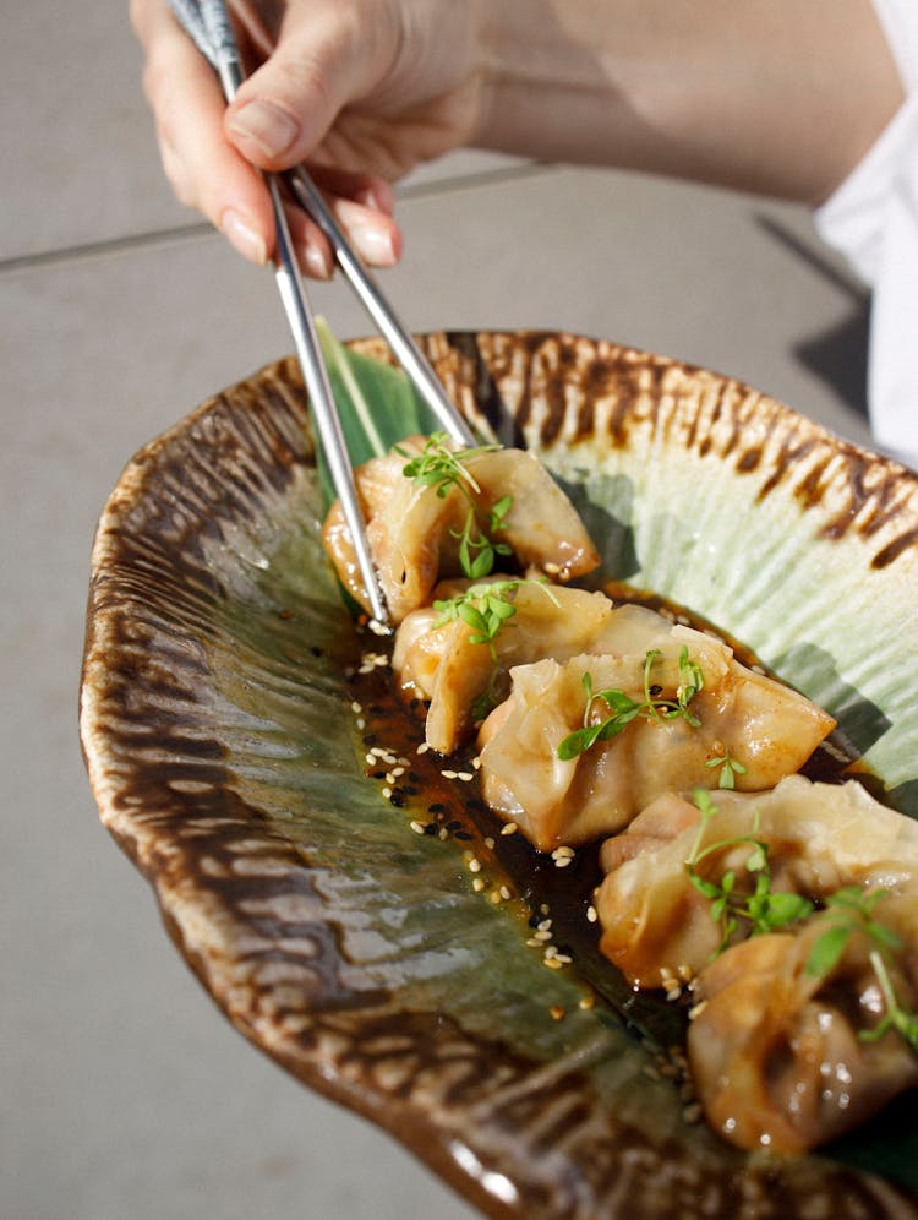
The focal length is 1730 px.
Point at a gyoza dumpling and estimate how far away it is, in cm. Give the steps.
Pixel: (646, 742)
Edges: (482, 767), (813, 703)
Size in the image = √((813 − 482)² + (767 − 703)²) = 337 px
True size ≈ 7.6 cm
Distance from the camera = focal length × true size / size in the image = 1730 × 7.6 / 337 = 39.0 cm
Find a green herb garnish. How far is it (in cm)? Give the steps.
Pixel: (725, 889)
Edges: (694, 794), (774, 930)
Size in the image = √((774 − 694)² + (930 − 794)²) = 158 px
True size ≈ 3.3 cm
Distance from the camera = focal length × true size / size in the image = 1730 × 3.3 / 158 = 36.1 cm
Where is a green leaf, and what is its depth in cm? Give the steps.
Pixel: (370, 404)
Edges: (321, 319), (387, 451)
Size in the image = √((387 − 321)² + (451 − 319)²) = 148 px
True size ≈ 4.0 cm
Distance from the camera = focal length × true size / size in the image = 1730 × 4.0 / 148 = 46.8 cm
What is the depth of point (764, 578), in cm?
43.8
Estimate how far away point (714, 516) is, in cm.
45.1
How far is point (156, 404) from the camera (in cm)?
62.6
